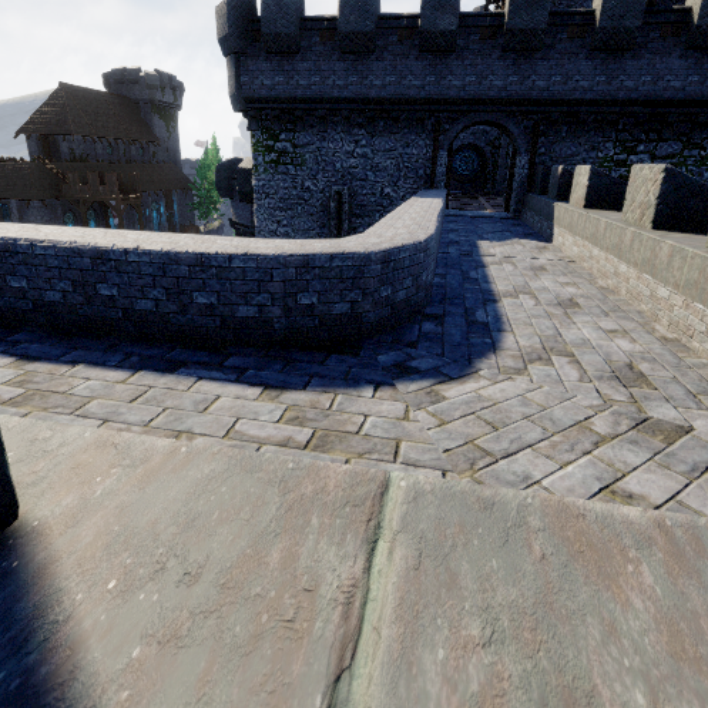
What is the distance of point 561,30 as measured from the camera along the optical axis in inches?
590

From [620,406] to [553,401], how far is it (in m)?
0.56

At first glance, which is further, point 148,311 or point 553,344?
point 553,344

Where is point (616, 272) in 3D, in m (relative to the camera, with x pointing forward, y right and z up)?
(7.52, 4.42, 1.40)

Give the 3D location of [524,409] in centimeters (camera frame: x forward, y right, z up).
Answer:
(380, 142, -44)

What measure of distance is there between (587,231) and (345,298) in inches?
266

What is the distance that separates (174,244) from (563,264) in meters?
7.91

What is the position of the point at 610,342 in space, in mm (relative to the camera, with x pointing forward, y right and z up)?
(5306, 3011, 161)

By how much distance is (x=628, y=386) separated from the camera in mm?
4300

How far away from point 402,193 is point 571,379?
52.4 feet

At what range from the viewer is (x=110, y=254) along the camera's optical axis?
4713mm

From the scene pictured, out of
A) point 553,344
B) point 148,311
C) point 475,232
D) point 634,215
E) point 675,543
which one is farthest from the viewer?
point 475,232

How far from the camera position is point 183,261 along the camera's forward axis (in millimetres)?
4577

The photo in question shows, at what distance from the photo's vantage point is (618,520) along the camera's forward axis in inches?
46.9

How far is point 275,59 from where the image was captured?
17.2 m

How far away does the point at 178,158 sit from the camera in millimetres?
66126

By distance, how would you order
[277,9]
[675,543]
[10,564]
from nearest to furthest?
[10,564] < [675,543] < [277,9]

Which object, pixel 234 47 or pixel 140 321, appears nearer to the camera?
pixel 140 321

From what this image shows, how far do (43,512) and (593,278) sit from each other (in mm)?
9119

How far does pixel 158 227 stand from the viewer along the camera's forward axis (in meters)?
59.2

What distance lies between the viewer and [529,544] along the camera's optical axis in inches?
43.8

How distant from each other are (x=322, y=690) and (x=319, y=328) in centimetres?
424
